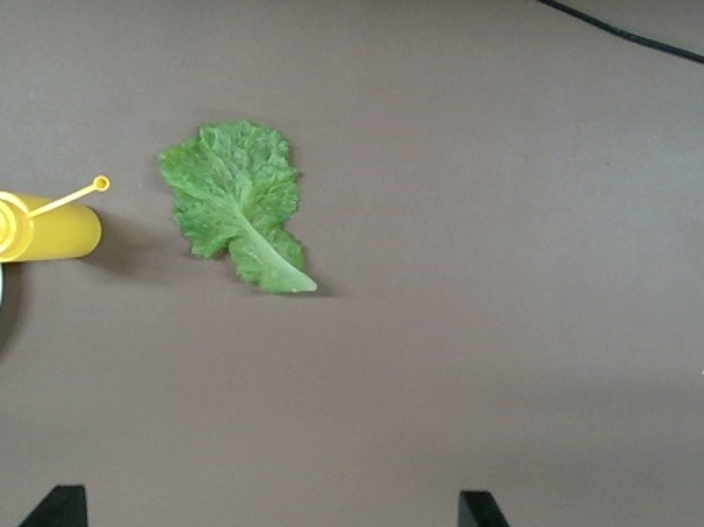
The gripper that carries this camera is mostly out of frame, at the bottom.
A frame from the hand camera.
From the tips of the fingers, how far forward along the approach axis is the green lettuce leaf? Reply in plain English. About 39.5 centimeters along the axis.
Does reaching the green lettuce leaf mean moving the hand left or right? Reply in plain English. From what I can see, left.
